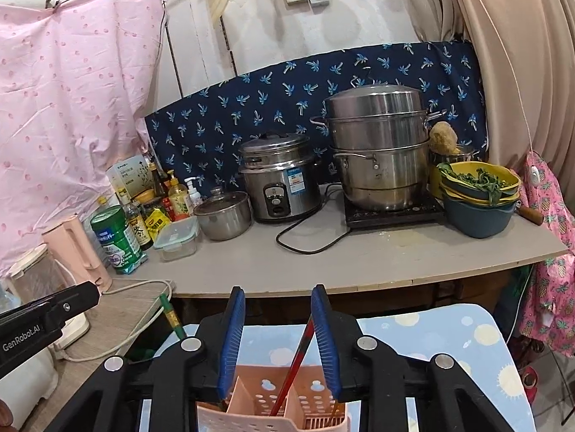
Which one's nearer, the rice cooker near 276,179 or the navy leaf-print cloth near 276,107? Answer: Going with the rice cooker.
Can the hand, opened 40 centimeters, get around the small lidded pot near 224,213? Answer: yep
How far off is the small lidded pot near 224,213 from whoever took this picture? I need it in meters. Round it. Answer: Looks like 0.79 meters.
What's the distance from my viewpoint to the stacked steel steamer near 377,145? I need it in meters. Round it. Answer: 0.58 meters from the camera.
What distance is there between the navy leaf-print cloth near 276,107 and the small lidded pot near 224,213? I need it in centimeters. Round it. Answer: Close to 47 centimeters.
